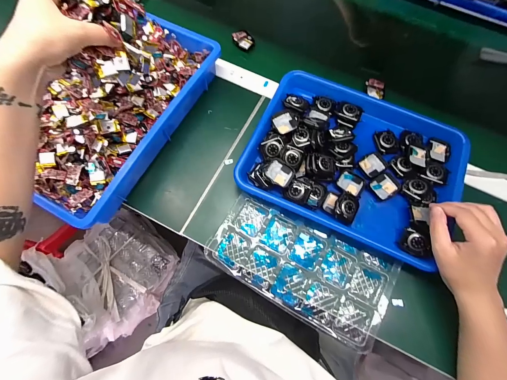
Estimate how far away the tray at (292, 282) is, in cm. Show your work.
Endpoints: (222, 222), (386, 311)
True span ≈ 28.0 cm
Apparent span = sqrt((386 - 222)^2 + (311 - 222)^2) = 187 px
Focal length ≈ 250 px
Depth = focal length * true span / apparent span = 250 * 28.0 / 187 = 37.4 cm
